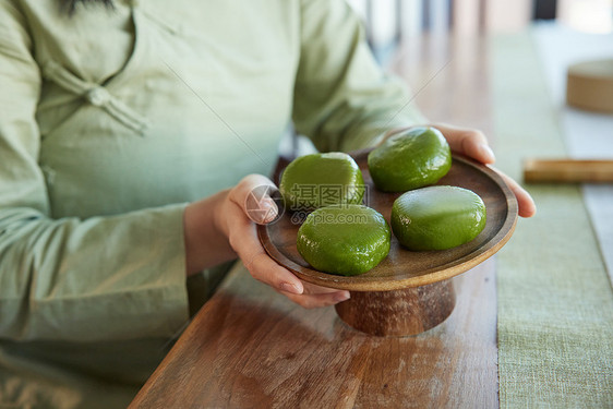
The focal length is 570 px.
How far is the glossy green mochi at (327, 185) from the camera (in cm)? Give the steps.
Edge pixels: (278, 187), (362, 175)
Real size ≈ 10.0 cm
Apparent size = √((362 − 278)² + (187 − 175)²) = 85 px
Depth = focal length × real size ÷ apparent size = 570 × 10.0 ÷ 85 = 67.1 cm
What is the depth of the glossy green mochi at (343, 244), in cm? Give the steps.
Edge pixels: (295, 240), (390, 240)
Real size ≈ 9.5 cm
Apparent size = 390 − 295 = 95 px
Depth = focal length × real size ÷ apparent size = 570 × 9.5 ÷ 95 = 57.0 cm
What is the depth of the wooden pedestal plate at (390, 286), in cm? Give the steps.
Edge pixels: (485, 166), (346, 324)
Real size ≈ 23.4 cm
Apparent size = √((485 − 346)² + (324 − 166)²) = 210 px
Depth = focal length × real size ÷ apparent size = 570 × 23.4 ÷ 210 = 63.5 cm
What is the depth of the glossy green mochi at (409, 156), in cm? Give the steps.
Edge pixels: (367, 160), (452, 160)
Real size ≈ 10.3 cm
Apparent size = 452 − 367 = 85 px
Depth = focal length × real size ÷ apparent size = 570 × 10.3 ÷ 85 = 69.1 cm
